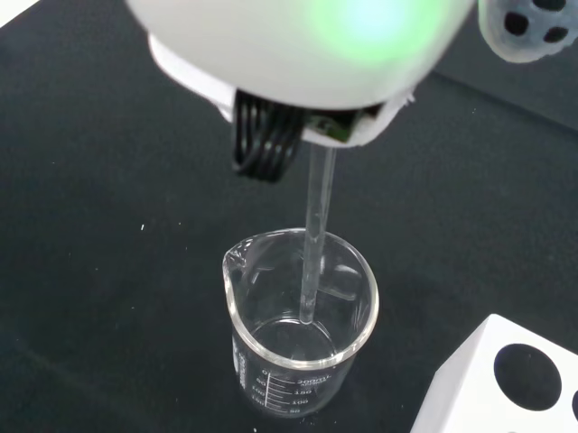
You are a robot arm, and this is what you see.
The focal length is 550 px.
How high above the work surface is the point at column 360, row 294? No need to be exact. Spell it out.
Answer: Nine centimetres.
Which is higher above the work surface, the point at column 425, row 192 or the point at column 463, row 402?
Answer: The point at column 463, row 402.
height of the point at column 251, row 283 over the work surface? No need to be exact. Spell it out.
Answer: Seven centimetres.
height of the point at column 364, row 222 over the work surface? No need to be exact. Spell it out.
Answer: Zero centimetres.
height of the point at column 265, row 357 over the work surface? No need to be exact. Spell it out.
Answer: Nine centimetres.
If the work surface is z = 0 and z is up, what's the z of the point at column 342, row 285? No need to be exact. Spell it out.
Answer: Seven centimetres.
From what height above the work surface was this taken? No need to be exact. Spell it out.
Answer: Thirty-two centimetres.
